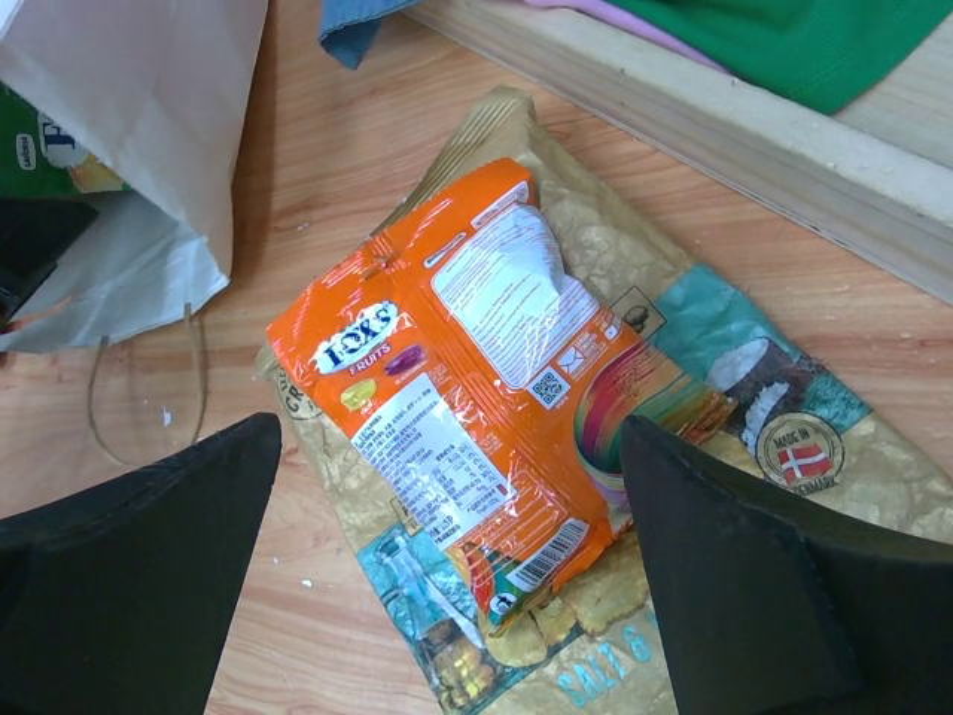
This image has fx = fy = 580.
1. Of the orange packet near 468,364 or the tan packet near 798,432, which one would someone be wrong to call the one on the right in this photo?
the orange packet
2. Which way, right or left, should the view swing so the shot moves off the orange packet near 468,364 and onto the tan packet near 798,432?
right
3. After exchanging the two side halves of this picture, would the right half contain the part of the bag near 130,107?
yes
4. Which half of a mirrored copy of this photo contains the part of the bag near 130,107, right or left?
right
